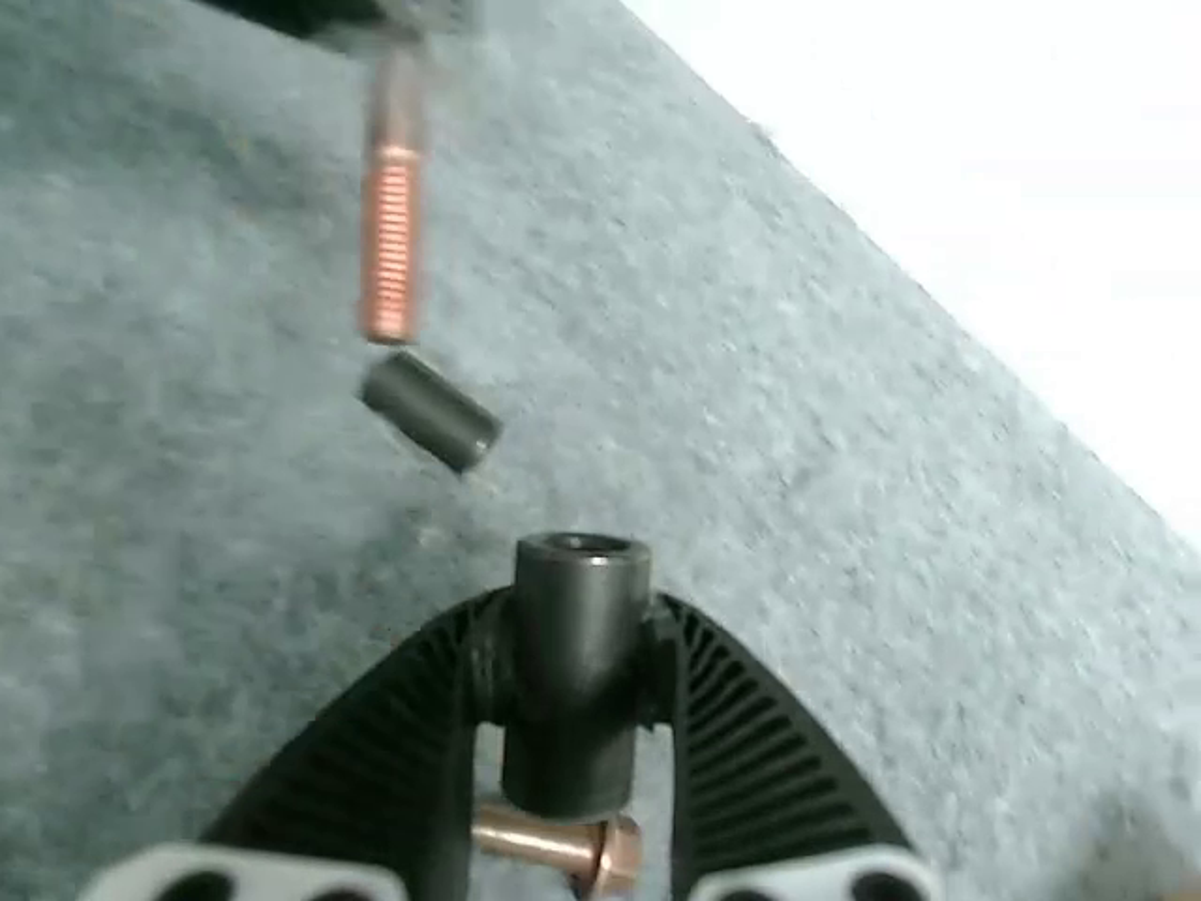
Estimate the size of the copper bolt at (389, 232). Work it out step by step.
Physical size ≈ 4.6 cm
Edge pixels: (385, 343), (398, 42)
Size in pixels = √((398 - 385)² + (343 - 42)²) = 301 px
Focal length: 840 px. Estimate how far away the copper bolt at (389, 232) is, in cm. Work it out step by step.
Depth = focal length · physical size / size in pixels = 840 · 4.6 / 301 = 12.8 cm
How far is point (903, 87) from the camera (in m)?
0.41
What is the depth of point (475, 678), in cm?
10.9
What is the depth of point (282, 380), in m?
0.21
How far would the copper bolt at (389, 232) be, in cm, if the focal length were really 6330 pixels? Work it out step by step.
Depth = focal length · physical size / size in pixels = 6330 · 4.6 / 301 = 96.7 cm
